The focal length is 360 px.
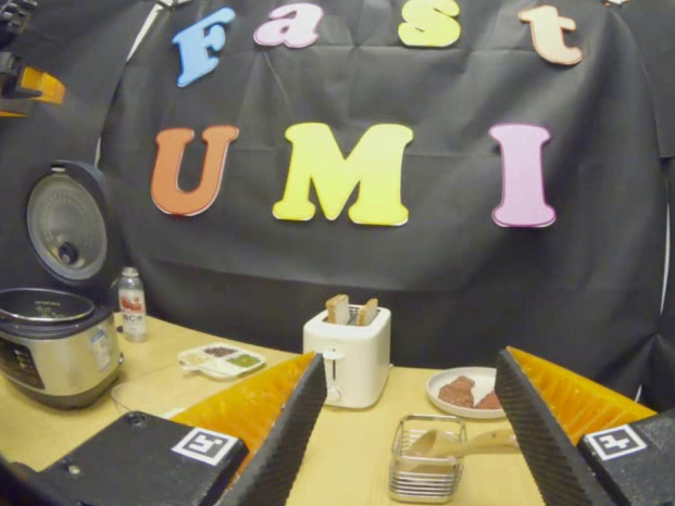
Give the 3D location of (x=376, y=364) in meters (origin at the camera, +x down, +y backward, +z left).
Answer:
(0.224, -0.595, -0.062)

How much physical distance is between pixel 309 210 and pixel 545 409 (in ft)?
2.891

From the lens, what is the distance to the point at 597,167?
735mm

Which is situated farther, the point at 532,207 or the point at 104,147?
the point at 104,147

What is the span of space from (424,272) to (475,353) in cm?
28.1

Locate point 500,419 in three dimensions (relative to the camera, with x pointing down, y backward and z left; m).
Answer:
(0.325, -0.482, -0.251)

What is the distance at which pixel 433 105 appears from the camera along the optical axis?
34.51 inches

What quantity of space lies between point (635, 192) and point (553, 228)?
0.276 meters

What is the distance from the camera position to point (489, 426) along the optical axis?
46.8 centimetres

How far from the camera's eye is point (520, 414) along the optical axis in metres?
0.110

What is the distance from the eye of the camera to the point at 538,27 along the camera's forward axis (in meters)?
0.769

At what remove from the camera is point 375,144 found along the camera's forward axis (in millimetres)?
906

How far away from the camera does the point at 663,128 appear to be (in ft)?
1.995

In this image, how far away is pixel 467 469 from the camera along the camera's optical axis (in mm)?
359

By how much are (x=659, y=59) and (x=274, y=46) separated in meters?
1.236

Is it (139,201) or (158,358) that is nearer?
(158,358)

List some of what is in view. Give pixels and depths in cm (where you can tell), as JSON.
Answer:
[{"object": "small bottle", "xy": [133, 304], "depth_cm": 73.1}, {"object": "square wire chopstick holder", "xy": [426, 473]}, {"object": "rice cooker", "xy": [50, 343]}]

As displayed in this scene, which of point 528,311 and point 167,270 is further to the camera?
point 167,270
